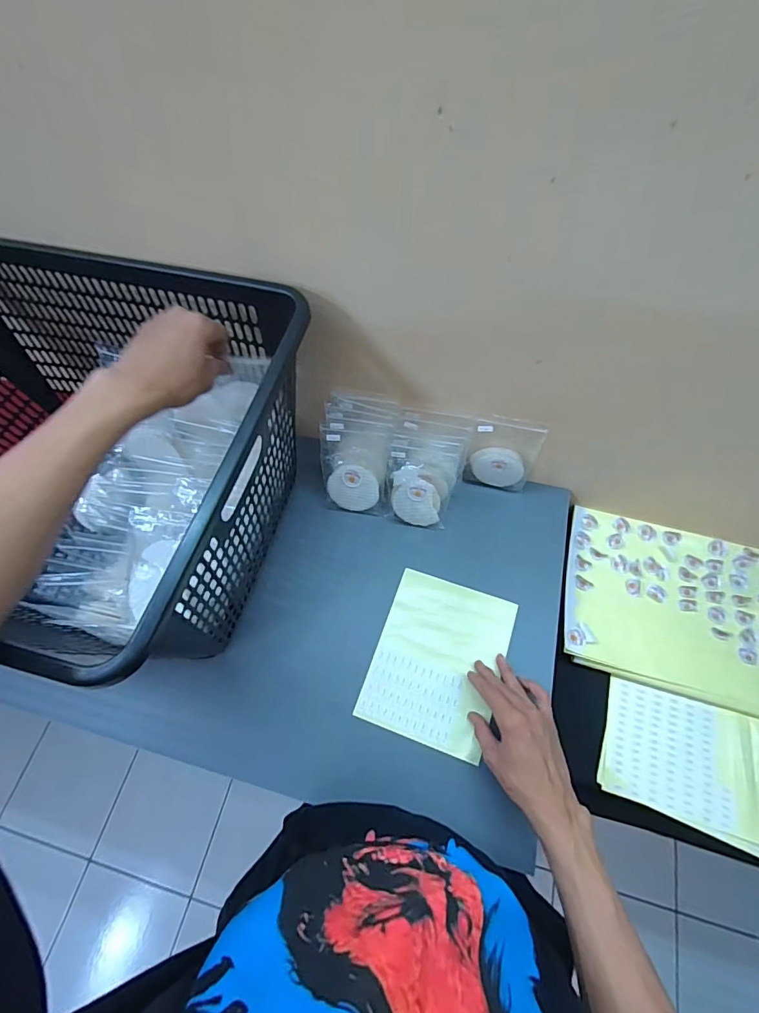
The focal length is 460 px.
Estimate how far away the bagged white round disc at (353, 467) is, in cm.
69.0
